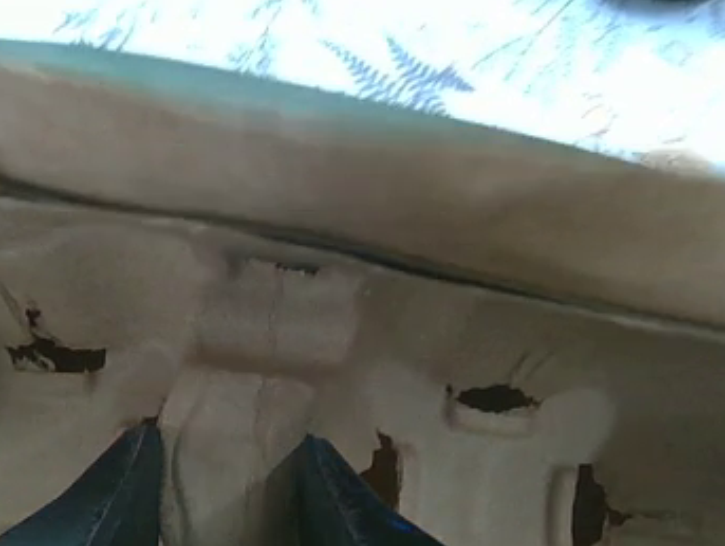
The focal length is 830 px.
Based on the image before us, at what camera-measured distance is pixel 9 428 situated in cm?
16.6

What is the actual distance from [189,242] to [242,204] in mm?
12

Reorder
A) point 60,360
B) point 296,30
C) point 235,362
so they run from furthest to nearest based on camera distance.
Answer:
point 296,30, point 60,360, point 235,362

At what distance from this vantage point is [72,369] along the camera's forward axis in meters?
0.168

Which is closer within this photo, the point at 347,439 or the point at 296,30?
the point at 347,439

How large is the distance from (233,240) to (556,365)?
74mm

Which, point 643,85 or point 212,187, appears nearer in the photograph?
point 212,187

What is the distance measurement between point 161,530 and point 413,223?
0.069m

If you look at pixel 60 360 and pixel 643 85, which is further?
pixel 643 85

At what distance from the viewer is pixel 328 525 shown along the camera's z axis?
0.330 ft

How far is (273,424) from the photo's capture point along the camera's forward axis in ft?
0.447

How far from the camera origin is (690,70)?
37.7 cm

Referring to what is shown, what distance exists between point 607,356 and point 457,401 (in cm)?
3.1

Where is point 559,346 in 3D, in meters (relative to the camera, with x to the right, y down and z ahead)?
(0.039, 0.015, 0.176)

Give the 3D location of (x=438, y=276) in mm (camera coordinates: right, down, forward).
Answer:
(14, 1, 161)

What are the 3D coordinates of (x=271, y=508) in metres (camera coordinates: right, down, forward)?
(-0.015, 0.038, 0.132)

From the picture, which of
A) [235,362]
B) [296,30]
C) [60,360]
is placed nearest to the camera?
[235,362]

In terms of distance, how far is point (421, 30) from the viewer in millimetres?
371

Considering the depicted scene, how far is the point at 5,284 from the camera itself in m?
0.161

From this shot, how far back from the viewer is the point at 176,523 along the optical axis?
0.427ft

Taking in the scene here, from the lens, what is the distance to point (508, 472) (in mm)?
180

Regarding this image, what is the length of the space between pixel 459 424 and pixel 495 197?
0.056 m
